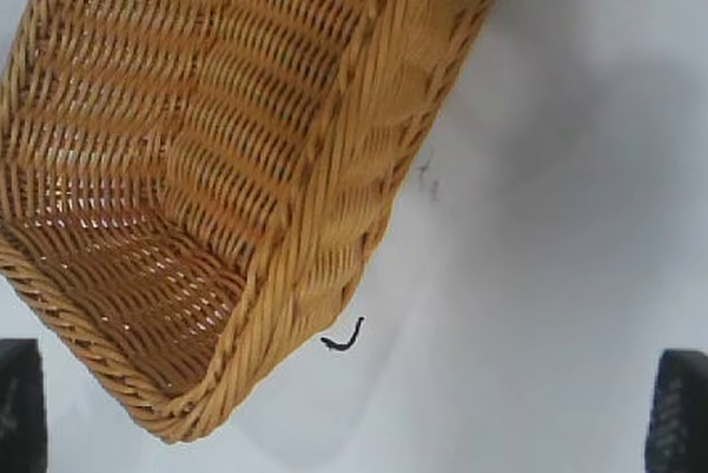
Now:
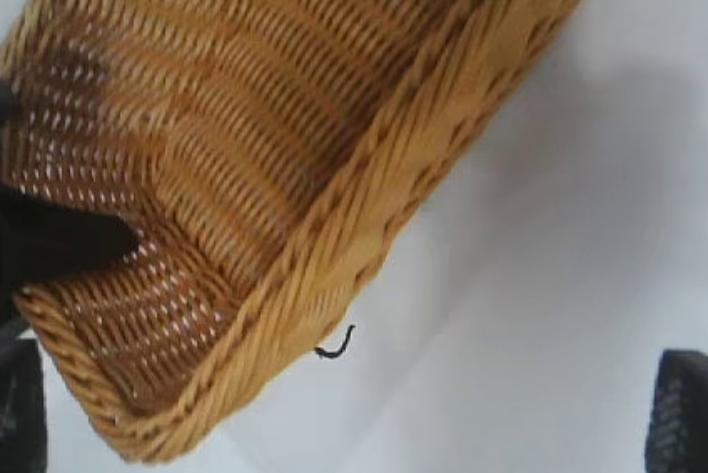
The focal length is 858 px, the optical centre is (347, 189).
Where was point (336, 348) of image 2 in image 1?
[345, 340]
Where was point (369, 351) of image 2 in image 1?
[375, 342]
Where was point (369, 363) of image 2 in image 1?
[376, 353]
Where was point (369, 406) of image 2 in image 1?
[373, 396]
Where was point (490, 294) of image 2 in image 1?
[491, 285]
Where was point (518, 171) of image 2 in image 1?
[518, 162]
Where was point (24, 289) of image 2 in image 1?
moved
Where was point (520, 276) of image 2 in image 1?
[520, 266]
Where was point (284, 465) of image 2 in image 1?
[290, 455]
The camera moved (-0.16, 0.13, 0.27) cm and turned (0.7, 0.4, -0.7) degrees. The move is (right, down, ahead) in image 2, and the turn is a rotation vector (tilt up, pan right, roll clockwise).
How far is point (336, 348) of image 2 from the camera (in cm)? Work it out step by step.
Match in image 1: (345, 340)
Lens distortion: small
With the camera's turn undone = (345, 340) rotated by (-0.7, -0.4, 0.7) degrees = (337, 351)
Disparity in y = 351 - 348 = 3 px, too small to triangulate
Estimated depth ≈ 35.7 cm
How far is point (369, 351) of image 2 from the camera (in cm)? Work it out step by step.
Match in image 1: (375, 342)
Lens distortion: small
With the camera's turn undone = (375, 342) rotated by (-0.7, -0.4, 0.7) degrees = (367, 353)
Disparity in x = 367 - 369 = -2 px, too small to triangulate
Estimated depth ≈ 34.7 cm
